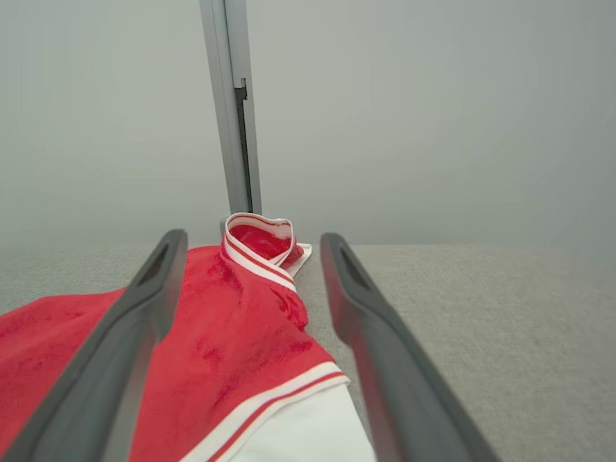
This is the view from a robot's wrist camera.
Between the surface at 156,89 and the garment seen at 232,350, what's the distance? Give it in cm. approx 51.0 cm
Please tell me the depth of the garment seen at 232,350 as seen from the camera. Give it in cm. About 21.2 cm.
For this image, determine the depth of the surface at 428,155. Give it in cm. Estimated at 60.5 cm.
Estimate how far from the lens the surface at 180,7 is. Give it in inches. 19.2 in.
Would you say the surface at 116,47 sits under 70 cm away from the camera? yes
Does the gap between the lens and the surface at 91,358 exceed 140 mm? no
